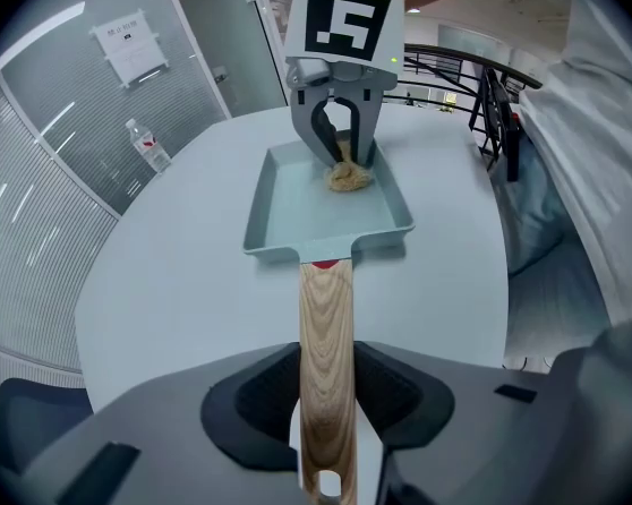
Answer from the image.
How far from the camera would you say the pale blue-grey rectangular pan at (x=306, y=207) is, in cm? Approximately 20.4 centimeters
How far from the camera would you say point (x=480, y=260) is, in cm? Approximately 13.0 centimeters
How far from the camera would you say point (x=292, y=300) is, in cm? Approximately 15.3 centimeters
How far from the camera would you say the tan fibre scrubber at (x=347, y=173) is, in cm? Approximately 19.8 centimeters
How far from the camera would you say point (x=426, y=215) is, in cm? Approximately 16.9 centimeters
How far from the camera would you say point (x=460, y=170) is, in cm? Approximately 19.4 centimeters
